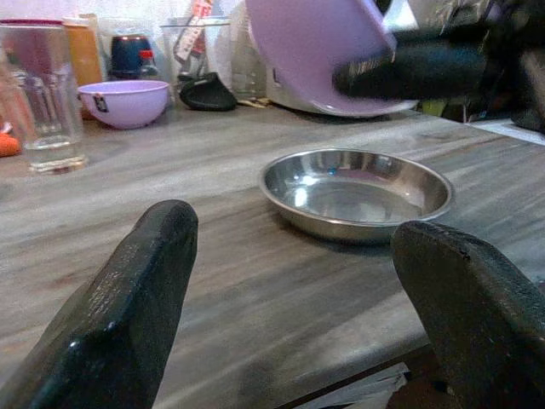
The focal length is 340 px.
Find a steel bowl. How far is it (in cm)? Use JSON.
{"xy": [343, 195], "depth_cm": 31.5}
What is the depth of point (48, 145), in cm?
37.1
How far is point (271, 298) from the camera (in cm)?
20.5
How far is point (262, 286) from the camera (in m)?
0.214
